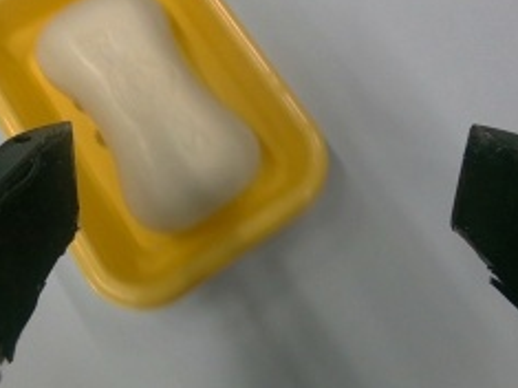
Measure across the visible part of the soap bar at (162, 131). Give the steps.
Real span ≈ 8.8 cm
Edges: (71, 7), (218, 208)
Span in the image = √((218 − 71)² + (208 − 7)²) = 249 px
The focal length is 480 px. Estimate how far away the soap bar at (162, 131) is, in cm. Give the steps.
Distance = focal length × real span / span in the image = 480 × 8.8 / 249 = 17.0 cm
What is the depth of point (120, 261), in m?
0.160
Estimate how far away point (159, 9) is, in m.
0.178
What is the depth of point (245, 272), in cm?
18.8
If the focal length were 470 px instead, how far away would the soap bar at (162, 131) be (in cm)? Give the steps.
Distance = focal length × real span / span in the image = 470 × 8.8 / 249 = 16.6 cm
